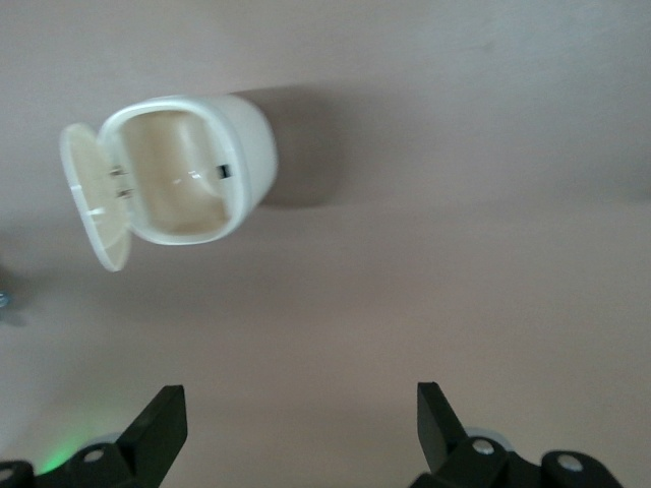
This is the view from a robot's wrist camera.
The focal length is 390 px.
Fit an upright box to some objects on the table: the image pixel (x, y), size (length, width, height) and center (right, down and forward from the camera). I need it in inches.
1. white plastic container: [179, 170]; [5.0, 4.7, 8.5]; [-5.0, -2.8, 14.6] in

